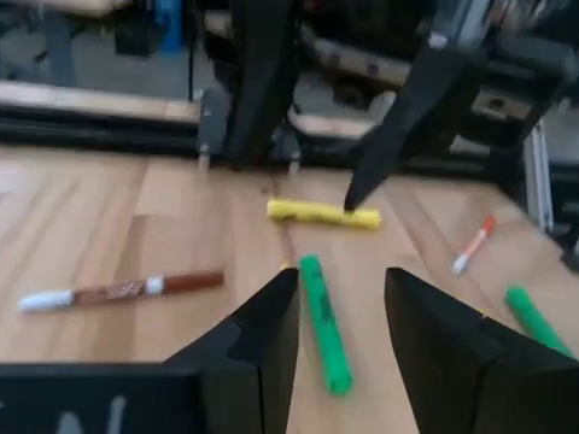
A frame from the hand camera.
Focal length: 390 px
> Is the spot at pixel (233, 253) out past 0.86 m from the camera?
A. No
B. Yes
A. No
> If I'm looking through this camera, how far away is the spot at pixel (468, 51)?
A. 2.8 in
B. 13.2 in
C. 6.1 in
C. 6.1 in
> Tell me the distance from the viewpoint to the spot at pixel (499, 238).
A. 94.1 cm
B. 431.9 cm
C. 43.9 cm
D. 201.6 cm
C. 43.9 cm
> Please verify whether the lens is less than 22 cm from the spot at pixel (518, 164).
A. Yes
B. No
B. No
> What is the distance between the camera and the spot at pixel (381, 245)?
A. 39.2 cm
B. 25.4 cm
A. 39.2 cm
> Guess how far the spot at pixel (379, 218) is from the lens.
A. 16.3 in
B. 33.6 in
A. 16.3 in
